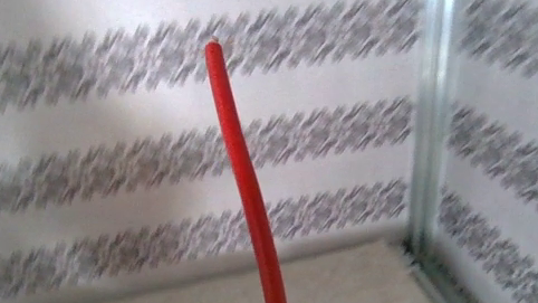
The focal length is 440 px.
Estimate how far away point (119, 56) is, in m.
0.515
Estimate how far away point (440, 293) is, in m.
0.634
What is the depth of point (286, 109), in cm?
59.3
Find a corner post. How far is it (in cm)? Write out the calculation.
Position in the image: (434, 96)
Endpoints: (418, 89), (449, 92)
Apparent span = sqrt((449 - 418)^2 + (92 - 89)^2) = 31 px
Actual span ≈ 4.2 cm
Distance from the camera = focal length * actual span / apparent span = 440 * 4.2 / 31 = 59.6 cm
